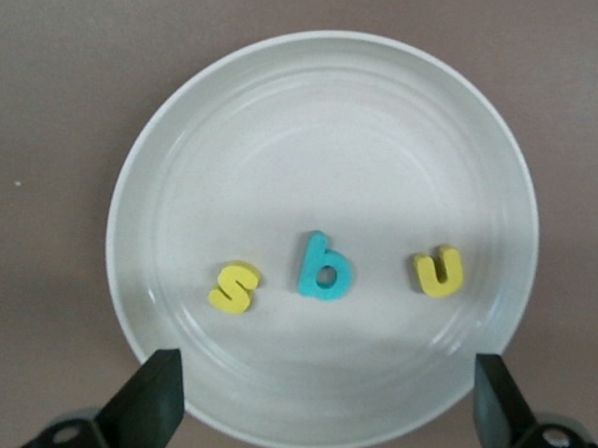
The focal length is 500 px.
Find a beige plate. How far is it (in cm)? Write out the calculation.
Location: (207, 127)
Edge pixels: (181, 88), (466, 394)
Span in pixels = sqrt((466 - 181)^2 + (394 - 88)^2) = 418 px
Physical span ≈ 19.9 cm
Distance = focal length * physical span / span in pixels = 500 * 19.9 / 418 = 23.8 cm
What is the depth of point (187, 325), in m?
0.241
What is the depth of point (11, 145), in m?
0.225
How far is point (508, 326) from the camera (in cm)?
25.3
